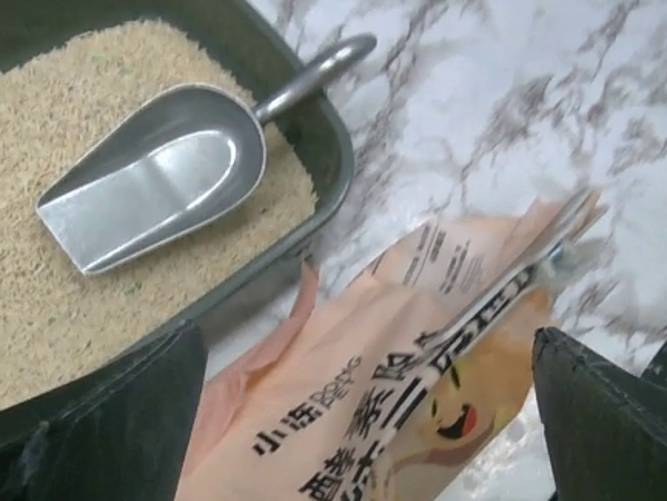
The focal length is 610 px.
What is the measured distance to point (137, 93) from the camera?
440mm

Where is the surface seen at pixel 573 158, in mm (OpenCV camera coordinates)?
(196, -75, 476)

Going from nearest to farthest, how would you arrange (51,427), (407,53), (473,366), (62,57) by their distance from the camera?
(51,427) → (473,366) → (62,57) → (407,53)

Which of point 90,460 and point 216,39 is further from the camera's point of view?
point 216,39

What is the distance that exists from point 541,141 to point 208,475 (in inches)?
14.53

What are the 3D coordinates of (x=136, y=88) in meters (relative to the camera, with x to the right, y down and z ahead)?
(-0.138, -0.114, 0.441)

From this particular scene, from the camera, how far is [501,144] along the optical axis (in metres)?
0.474

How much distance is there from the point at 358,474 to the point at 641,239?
1.114 feet

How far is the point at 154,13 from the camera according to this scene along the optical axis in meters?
0.471

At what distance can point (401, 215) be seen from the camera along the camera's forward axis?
1.451 feet

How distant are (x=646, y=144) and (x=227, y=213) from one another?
349 mm

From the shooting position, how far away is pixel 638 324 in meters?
0.429

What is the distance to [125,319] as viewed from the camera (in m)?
0.388

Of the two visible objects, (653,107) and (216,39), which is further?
(653,107)

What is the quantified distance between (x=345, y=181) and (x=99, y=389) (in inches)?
11.17

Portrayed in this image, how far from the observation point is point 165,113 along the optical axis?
38.9 cm

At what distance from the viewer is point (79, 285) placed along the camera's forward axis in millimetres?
393

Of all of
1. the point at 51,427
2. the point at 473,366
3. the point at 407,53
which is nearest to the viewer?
the point at 51,427

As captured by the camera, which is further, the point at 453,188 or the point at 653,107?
the point at 653,107

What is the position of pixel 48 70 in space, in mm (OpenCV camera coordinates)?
(-199, -126, 444)

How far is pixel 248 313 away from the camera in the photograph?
1.331ft

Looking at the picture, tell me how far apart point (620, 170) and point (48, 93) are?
43.4 cm
